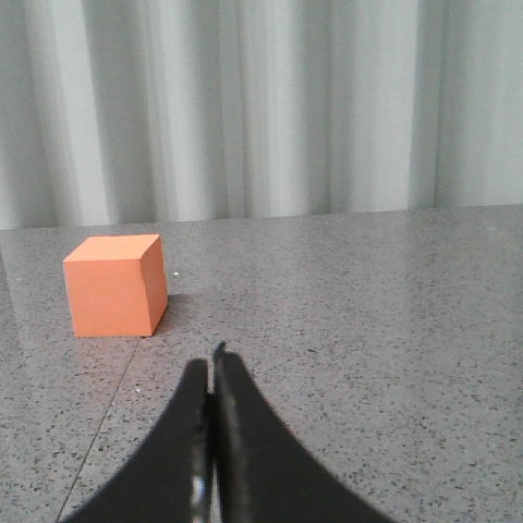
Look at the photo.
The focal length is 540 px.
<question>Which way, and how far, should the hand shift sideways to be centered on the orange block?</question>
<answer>That's 70 millimetres to the left.</answer>
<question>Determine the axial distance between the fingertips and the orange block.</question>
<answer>I'd say 258 millimetres.</answer>
